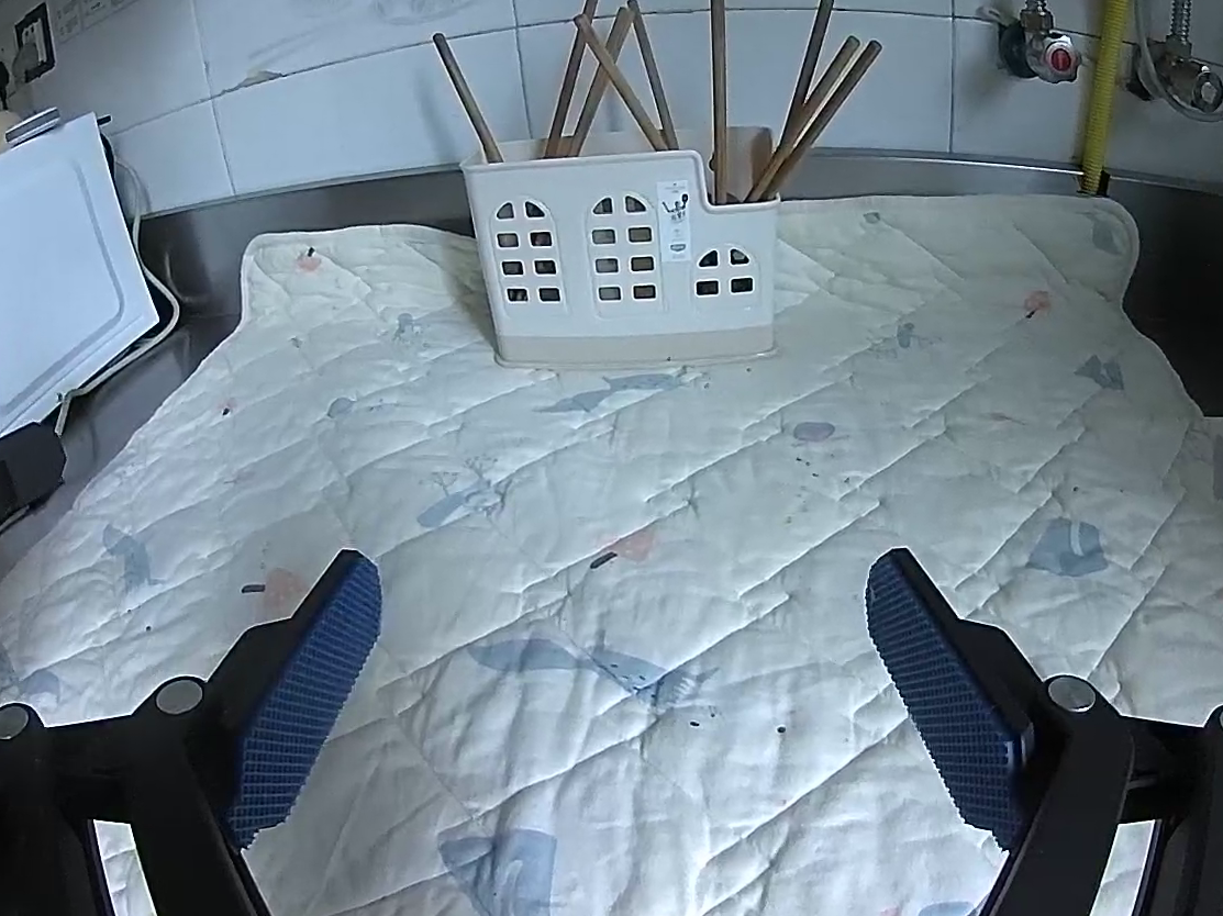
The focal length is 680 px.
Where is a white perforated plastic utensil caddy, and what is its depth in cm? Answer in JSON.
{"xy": [611, 260], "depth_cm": 41.2}
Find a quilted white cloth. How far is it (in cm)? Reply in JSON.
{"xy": [623, 791], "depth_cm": 20.5}
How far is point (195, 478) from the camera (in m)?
0.38
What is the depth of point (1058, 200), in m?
0.42
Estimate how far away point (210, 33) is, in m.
0.50
